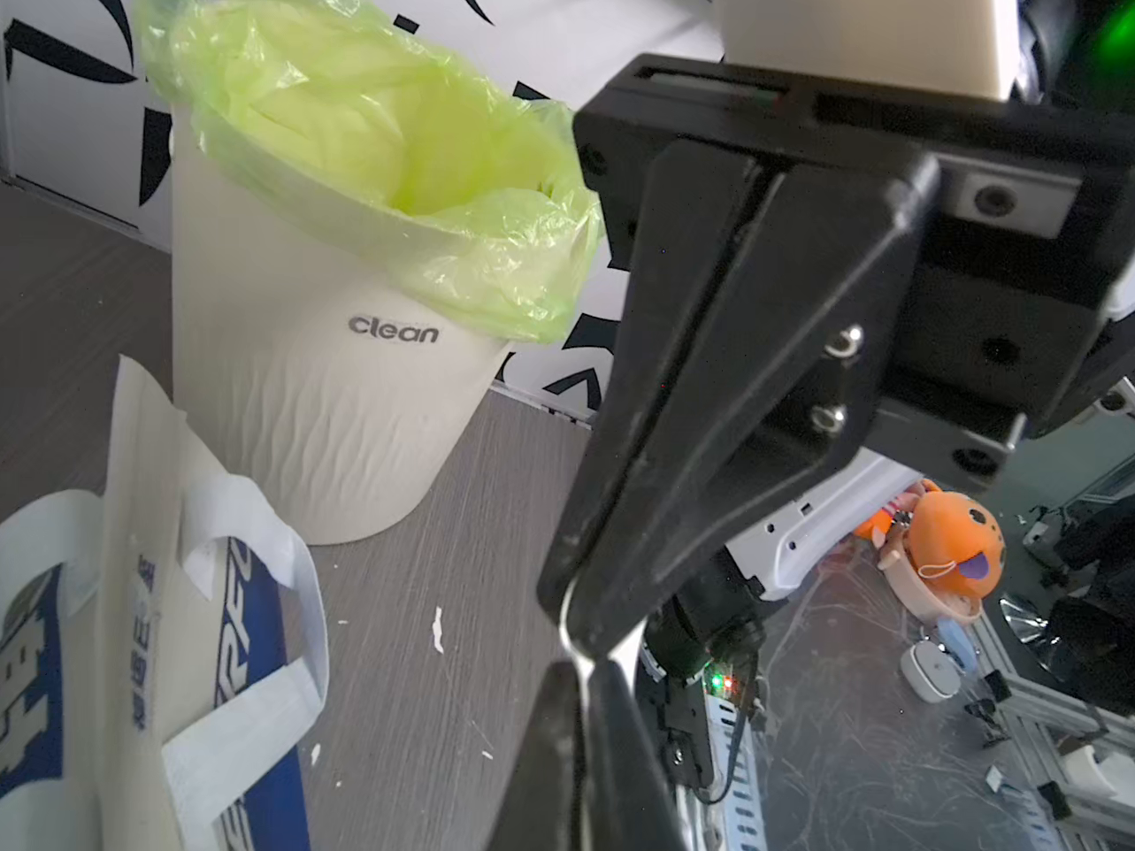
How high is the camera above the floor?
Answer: ~44.4 centimeters
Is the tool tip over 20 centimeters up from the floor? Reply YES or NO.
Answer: YES
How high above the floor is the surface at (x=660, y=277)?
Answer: ~40.6 centimeters
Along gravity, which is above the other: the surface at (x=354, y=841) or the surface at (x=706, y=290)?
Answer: the surface at (x=706, y=290)
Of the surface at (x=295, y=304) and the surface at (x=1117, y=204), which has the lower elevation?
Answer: the surface at (x=295, y=304)
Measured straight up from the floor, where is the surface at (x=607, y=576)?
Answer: ~38.0 centimeters
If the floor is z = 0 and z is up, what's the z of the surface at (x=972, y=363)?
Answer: ~41.3 centimeters
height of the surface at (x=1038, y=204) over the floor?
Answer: ~43.9 centimeters
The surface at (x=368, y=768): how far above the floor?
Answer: ~0.0 centimeters
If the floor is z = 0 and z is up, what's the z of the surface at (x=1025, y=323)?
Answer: ~42.4 centimeters
